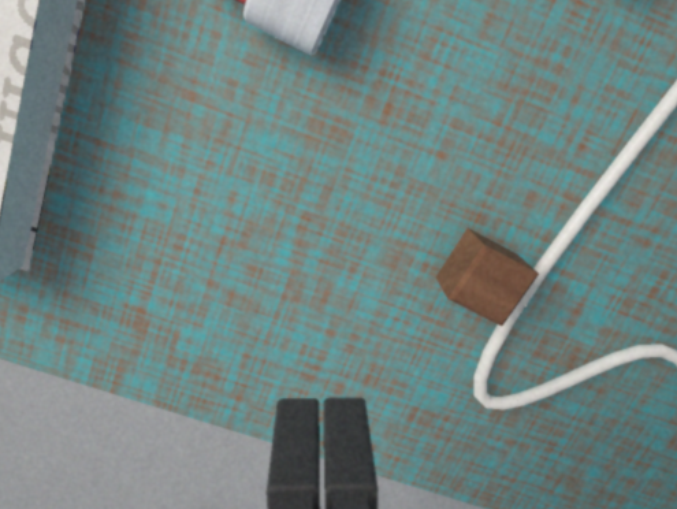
How far would I have to move to get from the block at (486, 277) to the spot at pixel (458, 41) in a straight line? -> 78 mm
From where this photo was taken, how far away is the spot at pixel (502, 463)? -> 221 mm
Which of the two, the spot at pixel (271, 305) or the block at (486, 277), is further from the camera? -> the spot at pixel (271, 305)
How much distance separates the camera from the spot at pixel (203, 194)? -> 178 mm
What is the distance between the spot at pixel (271, 305) and the spot at pixel (527, 238), measured point to point? -> 98 mm
